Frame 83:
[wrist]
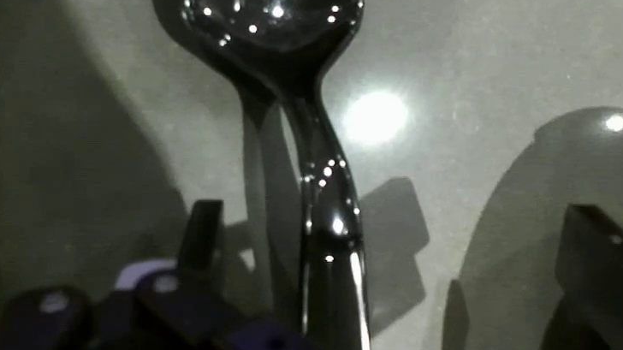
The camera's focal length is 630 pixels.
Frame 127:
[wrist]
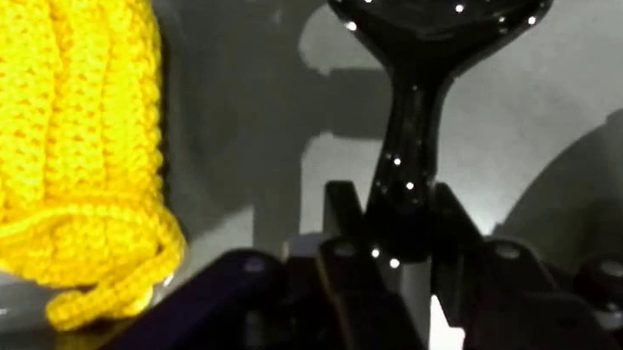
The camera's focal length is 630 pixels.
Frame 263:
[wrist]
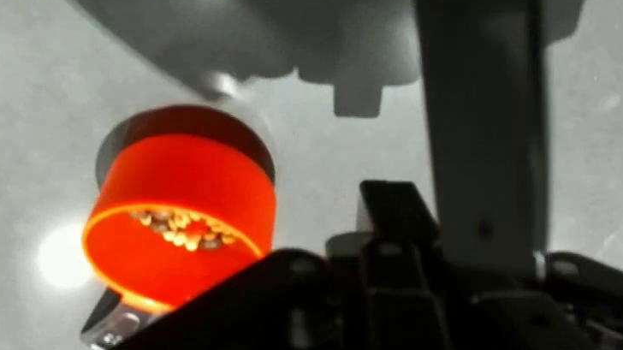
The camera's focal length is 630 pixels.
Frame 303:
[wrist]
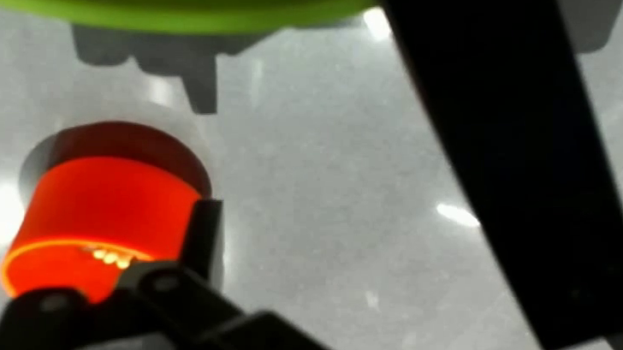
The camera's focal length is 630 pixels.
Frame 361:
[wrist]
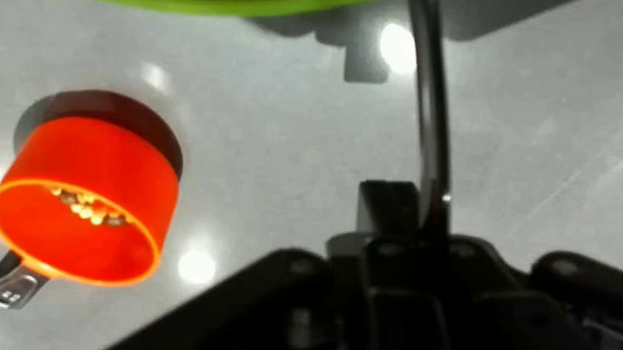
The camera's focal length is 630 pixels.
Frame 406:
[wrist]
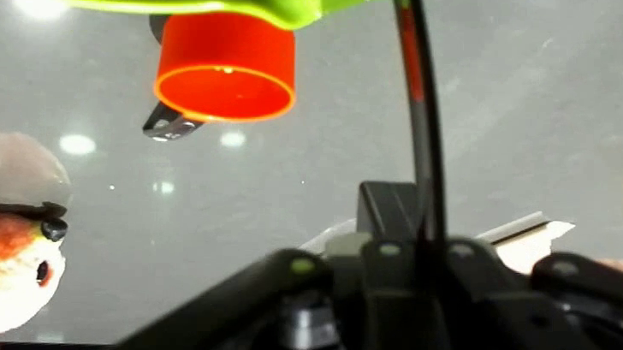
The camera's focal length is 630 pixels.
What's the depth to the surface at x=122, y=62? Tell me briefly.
Estimated at 12.0 in.
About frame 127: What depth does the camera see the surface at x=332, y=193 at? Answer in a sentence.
I'd estimate 6.3 in.
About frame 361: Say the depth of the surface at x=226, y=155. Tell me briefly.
Depth: 9.7 in.
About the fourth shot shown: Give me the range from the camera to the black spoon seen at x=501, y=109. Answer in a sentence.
I'd estimate 3.2 in.
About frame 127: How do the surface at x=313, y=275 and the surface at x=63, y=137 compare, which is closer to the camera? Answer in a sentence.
The surface at x=313, y=275 is nearer.
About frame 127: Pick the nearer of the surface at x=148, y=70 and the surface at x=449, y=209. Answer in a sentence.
I'd say the surface at x=449, y=209.
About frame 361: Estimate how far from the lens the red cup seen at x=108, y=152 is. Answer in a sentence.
It's 8.2 in away.
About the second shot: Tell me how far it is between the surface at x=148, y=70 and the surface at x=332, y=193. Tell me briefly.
Somewhere around 5.2 in.
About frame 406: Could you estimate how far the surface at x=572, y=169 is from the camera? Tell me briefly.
About 17.9 in.
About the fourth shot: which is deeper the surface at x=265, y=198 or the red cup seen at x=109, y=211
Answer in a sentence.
The surface at x=265, y=198 is the farther one.
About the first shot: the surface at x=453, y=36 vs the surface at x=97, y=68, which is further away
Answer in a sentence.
I think the surface at x=453, y=36.
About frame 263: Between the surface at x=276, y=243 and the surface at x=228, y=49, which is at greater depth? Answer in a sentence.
It would be the surface at x=276, y=243.
